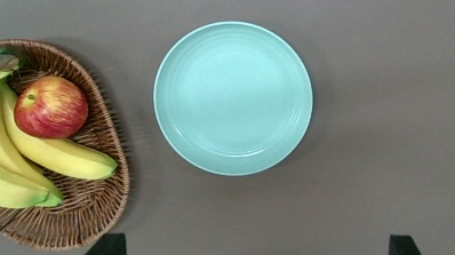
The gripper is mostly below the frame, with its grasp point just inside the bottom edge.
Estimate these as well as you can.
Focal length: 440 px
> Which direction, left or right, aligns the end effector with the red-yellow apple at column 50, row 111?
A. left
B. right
A.
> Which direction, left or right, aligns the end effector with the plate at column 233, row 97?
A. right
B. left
B.
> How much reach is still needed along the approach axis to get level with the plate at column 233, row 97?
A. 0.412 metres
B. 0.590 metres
A.
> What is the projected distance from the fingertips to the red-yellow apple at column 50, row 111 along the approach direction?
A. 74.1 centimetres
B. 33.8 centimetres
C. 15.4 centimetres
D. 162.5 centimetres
B.
